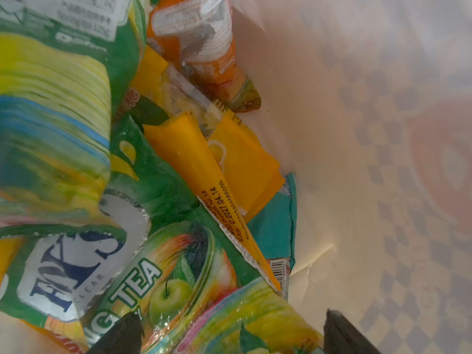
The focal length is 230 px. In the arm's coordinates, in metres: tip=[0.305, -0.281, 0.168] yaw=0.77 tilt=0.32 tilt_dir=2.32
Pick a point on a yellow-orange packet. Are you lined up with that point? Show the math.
Yellow-orange packet: pixel (192, 158)
Going straight down, the gripper lands at: (228, 323)
Error right in the picture ≈ -0.014 m
Error up in the picture ≈ 0.064 m
Picture right, in the arm's axes = (cos(yaw), sin(yaw)) = (cos(0.77), sin(0.77)) = (0.718, 0.696)
Picture up, in the arm's axes = (-sin(yaw), cos(yaw)) = (-0.696, 0.718)
Move = error right × picture right + error up × picture up = -0.014 × (0.718, 0.696) + 0.064 × (-0.696, 0.718) = (-0.055, 0.036) m
Target = tip + move = (0.305, -0.281) + (-0.055, 0.036) = (0.250, -0.245) m
Length of the move = √((-0.055)² + 0.036²) = 0.066 m
Lined up (within 0.02 m)? 0.066 ≥ 0.02, so no
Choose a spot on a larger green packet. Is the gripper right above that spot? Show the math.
Larger green packet: pixel (30, 123)
Going straight down, the gripper lands at: (228, 323)
Error right in the picture ≈ -0.061 m
Error up in the picture ≈ 0.074 m
Picture right, in the arm's axes = (cos(yaw), sin(yaw)) = (cos(0.77), sin(0.77)) = (0.718, 0.696)
Picture up, in the arm's axes = (-sin(yaw), cos(yaw)) = (-0.696, 0.718)
Move = error right × picture right + error up × picture up = -0.061 × (0.718, 0.696) + 0.074 × (-0.696, 0.718) = (-0.095, 0.011) m
Target = tip + move = (0.305, -0.281) + (-0.095, 0.011) = (0.210, -0.270) m
Length of the move = √((-0.095)² + 0.011²) = 0.096 m
Lined up (within 0.02 m)? 0.096 ≥ 0.02, so no
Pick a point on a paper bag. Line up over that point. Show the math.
Paper bag: pixel (361, 140)
Going straight down, the gripper lands at: (228, 323)
Error right in the picture ≈ 0.081 m
Error up in the picture ≈ 0.073 m
Picture right, in the arm's axes = (cos(yaw), sin(yaw)) = (cos(0.77), sin(0.77)) = (0.718, 0.696)
Picture up, in the arm's axes = (-sin(yaw), cos(yaw)) = (-0.696, 0.718)
Move = error right × picture right + error up × picture up = 0.081 × (0.718, 0.696) + 0.073 × (-0.696, 0.718) = (0.007, 0.109) m
Target = tip + move = (0.305, -0.281) + (0.007, 0.109) = (0.312, -0.172) m
Length of the move = √(0.007² + 0.109²) = 0.109 m
Lined up to begin with (within 0.02 m)? 0.109 ≥ 0.02, so no
